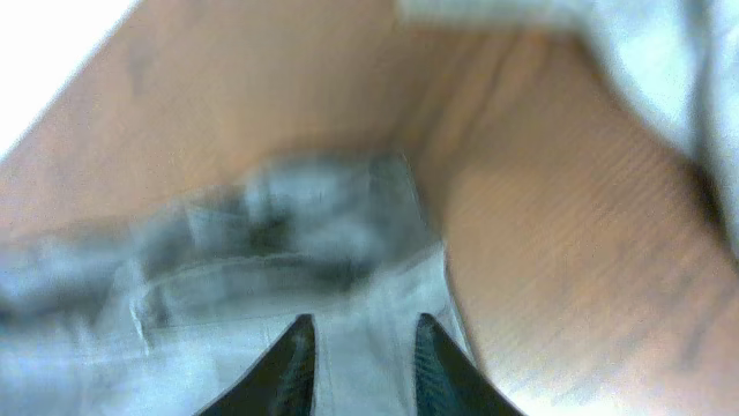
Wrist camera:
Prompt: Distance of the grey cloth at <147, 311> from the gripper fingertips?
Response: 30.0 cm

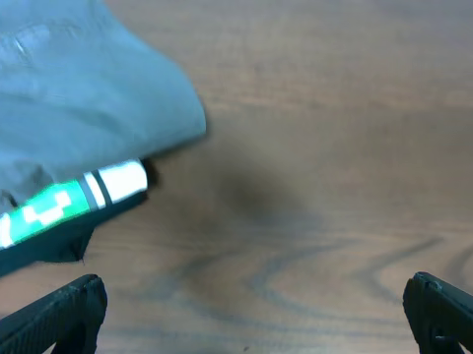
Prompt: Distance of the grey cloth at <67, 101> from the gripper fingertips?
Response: 24.3 cm

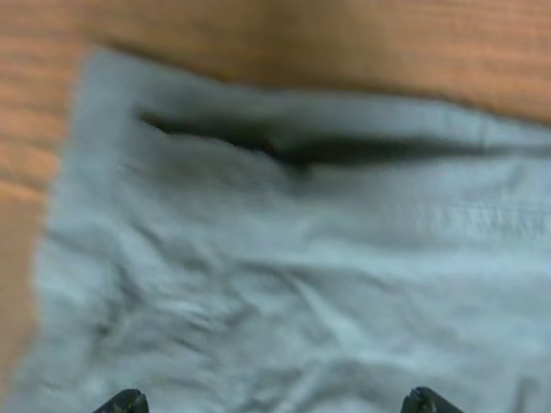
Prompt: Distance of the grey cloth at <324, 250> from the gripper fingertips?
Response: 12.5 cm

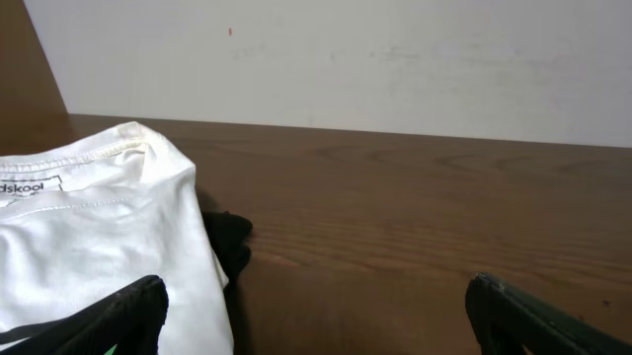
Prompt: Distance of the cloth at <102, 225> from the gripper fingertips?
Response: 18.4 cm

